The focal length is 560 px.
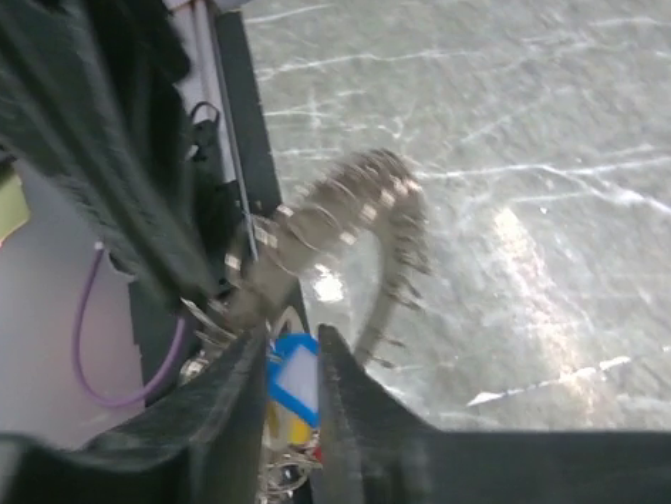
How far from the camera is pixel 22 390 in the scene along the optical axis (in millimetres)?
520

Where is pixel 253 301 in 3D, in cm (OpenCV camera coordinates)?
(-2.3, 1.4, 15.5)

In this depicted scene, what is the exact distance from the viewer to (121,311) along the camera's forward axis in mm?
521

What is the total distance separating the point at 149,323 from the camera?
502 mm

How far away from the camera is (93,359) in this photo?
50.8 centimetres

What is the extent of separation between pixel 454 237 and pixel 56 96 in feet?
1.196

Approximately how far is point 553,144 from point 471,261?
0.389ft

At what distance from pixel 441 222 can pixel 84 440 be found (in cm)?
36.1

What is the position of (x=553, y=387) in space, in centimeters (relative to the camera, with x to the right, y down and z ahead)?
(14.9, 9.3, 38.5)

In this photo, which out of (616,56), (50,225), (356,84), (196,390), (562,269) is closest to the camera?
(196,390)

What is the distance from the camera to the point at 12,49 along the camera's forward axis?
12.3cm

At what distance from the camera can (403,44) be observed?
552 mm

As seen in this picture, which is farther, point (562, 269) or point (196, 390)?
point (562, 269)

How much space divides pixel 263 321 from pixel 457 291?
0.299 metres

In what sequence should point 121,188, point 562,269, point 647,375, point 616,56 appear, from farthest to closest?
point 616,56 → point 562,269 → point 647,375 → point 121,188

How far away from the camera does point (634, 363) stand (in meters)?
0.376

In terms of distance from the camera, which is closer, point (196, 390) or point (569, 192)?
point (196, 390)

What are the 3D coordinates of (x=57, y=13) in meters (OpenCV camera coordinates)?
(-0.062, -0.053, 0.122)

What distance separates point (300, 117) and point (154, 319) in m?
0.240

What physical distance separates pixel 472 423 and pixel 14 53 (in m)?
0.357

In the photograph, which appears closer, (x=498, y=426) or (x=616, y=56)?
(x=498, y=426)

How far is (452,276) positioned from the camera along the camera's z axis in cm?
44.0

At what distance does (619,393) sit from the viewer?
372 millimetres
